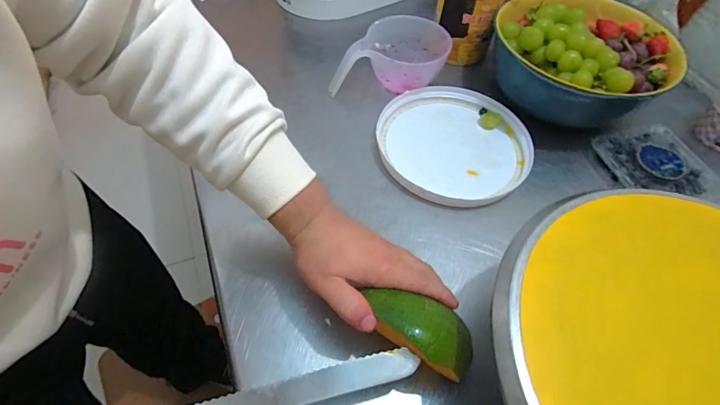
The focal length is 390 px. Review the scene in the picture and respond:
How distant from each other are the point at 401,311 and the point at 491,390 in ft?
0.412

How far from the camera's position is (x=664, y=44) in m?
0.532

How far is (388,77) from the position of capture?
566 mm

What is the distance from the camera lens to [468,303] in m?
0.413

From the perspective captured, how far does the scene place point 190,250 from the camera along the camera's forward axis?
1340 millimetres

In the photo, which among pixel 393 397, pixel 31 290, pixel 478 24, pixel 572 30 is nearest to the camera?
pixel 31 290

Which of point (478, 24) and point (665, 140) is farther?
point (478, 24)

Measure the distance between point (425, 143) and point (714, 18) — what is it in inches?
18.41

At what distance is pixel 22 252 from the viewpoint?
253 millimetres

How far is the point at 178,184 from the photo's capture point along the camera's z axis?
4.571 ft

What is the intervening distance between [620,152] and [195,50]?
0.524 metres

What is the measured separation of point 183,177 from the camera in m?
1.402

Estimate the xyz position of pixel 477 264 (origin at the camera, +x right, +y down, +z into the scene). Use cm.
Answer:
(13.1, 6.9, 43.6)

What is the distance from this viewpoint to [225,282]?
1.384 ft

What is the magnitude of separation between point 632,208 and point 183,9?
0.387 metres

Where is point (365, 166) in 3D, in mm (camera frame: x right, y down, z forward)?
(8, -47, 511)

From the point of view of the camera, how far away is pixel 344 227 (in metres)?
0.352

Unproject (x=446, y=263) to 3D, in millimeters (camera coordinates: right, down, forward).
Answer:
(98, 69, 441)

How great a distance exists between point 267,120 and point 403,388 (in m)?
0.268

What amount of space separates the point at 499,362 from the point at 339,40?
641 mm

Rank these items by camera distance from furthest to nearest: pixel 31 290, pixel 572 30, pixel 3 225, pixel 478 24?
pixel 478 24 → pixel 572 30 → pixel 31 290 → pixel 3 225

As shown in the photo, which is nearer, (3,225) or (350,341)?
(3,225)

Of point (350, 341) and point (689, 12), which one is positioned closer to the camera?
point (350, 341)
